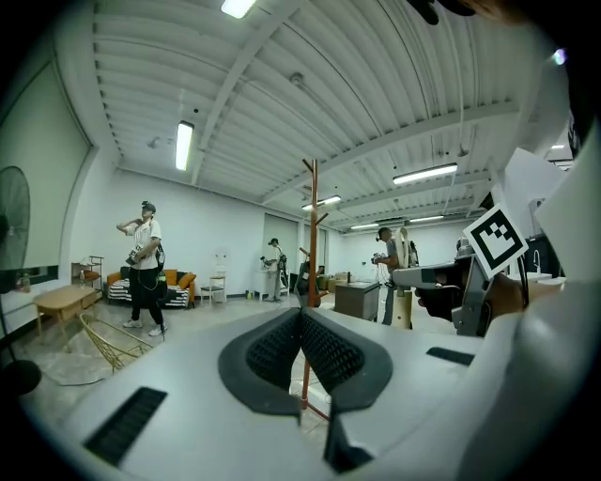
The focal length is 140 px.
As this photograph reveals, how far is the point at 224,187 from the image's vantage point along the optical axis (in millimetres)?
3976

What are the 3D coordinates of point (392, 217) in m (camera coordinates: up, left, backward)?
(0.970, -3.926, -5.552)

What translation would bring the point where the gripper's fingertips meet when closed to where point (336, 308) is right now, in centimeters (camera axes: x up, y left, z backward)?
(-122.5, -63.7, -233.4)

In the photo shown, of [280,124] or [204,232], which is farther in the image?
[204,232]

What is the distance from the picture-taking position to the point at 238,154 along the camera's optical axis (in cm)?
266.0

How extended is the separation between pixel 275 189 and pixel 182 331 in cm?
418.1

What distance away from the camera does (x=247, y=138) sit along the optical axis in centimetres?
224.1

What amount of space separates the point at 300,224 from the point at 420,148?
5146 millimetres

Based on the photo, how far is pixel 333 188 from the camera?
4.110 m

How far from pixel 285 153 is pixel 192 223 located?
3.117 m

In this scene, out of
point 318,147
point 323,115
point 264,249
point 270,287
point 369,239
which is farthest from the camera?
point 369,239

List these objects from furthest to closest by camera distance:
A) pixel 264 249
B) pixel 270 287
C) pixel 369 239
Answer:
1. pixel 369 239
2. pixel 264 249
3. pixel 270 287

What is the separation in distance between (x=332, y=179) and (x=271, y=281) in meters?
3.531

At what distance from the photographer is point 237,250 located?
424.9cm

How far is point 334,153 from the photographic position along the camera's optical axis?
265.8 centimetres

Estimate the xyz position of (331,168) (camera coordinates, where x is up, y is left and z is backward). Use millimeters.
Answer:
(1531, -648, -2837)

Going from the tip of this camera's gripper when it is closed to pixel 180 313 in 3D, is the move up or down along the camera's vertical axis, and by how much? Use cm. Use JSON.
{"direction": "down", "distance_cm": 149.1}

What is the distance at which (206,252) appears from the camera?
3596 mm

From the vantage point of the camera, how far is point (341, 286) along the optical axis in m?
2.448

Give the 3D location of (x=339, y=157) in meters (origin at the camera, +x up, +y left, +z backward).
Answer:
(1.713, -0.781, -2.661)

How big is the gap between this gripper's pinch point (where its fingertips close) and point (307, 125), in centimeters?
272.6

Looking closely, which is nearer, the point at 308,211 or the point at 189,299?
the point at 189,299

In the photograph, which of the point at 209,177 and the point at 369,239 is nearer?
the point at 209,177

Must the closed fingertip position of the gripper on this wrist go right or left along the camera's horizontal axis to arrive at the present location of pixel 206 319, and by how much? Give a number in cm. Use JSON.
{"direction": "left", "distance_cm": 187.8}

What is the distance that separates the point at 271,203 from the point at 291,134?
10.213 feet

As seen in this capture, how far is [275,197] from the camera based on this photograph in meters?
4.384

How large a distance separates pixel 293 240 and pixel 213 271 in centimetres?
341.7
